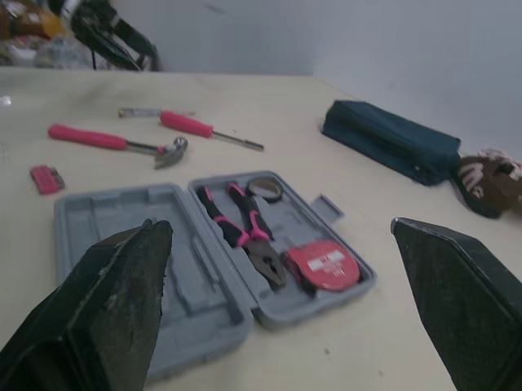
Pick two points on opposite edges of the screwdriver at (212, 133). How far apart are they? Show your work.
True size ≈ 16.8 cm
Edges: (160, 115), (260, 150)
Size in pixels = √((260 − 160)² + (150 − 115)²) = 106 px
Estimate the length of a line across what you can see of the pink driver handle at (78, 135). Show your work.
True size ≈ 10.5 cm
Edges: (48, 129), (125, 145)
Size in pixels = √((125 − 48)² + (145 − 129)²) = 79 px
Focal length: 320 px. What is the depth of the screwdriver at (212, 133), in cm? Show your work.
Depth = focal length × true size ÷ size in pixels = 320 × 16.8 ÷ 106 = 50.7 cm
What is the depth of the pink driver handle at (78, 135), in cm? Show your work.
Depth = focal length × true size ÷ size in pixels = 320 × 10.5 ÷ 79 = 42.5 cm
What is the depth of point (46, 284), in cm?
24.4
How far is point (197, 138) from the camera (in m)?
0.501
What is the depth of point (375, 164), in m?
0.545
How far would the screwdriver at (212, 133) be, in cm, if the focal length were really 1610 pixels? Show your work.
Depth = focal length × true size ÷ size in pixels = 1610 × 16.8 ÷ 106 = 255.2 cm
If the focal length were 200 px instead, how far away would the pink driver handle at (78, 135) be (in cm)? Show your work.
Depth = focal length × true size ÷ size in pixels = 200 × 10.5 ÷ 79 = 26.6 cm
